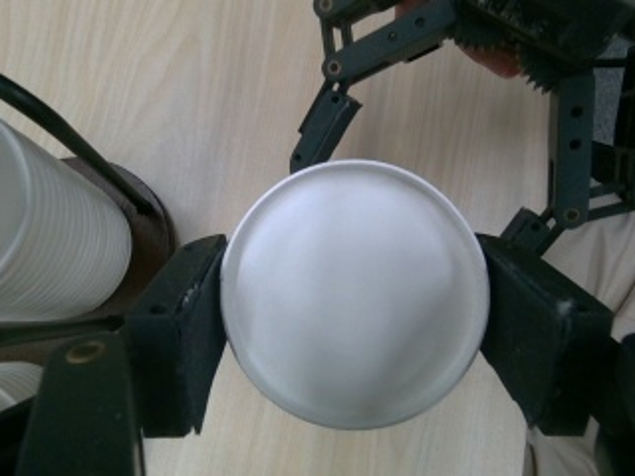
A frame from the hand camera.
Input: Planning a pinch grasp on the white paper cup @ (356, 278): how wide is it? Tell me briefly.
Output: Looks like 2.1 inches.
